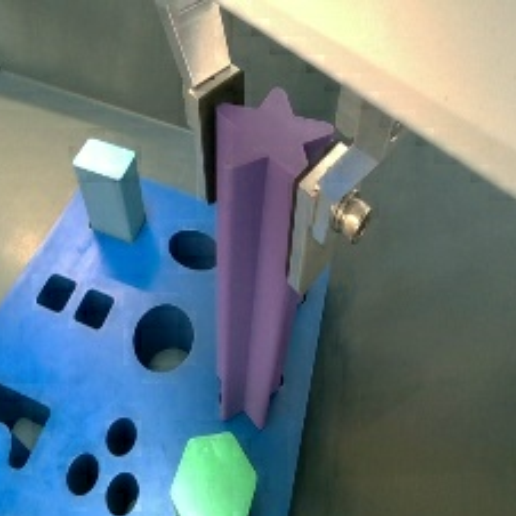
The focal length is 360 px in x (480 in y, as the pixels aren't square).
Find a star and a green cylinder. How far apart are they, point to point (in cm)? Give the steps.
Star: pixel (256, 252), depth ~ 14.7 cm
Green cylinder: pixel (215, 492), depth ~ 16.5 cm
Offset in the image plane ~ 8.4 cm
Depth offset = 16.5 - 14.7 = 1.8 cm
Straight-line distance = sqrt(offset in the image plane**2 + depth offset**2) = sqrt(8.4**2 + 1.8**2) = 8.6 cm
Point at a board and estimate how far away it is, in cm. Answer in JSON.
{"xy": [74, 366], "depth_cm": 24.3}
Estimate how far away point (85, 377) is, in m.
0.240
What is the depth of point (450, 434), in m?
0.193
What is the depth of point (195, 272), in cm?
28.6
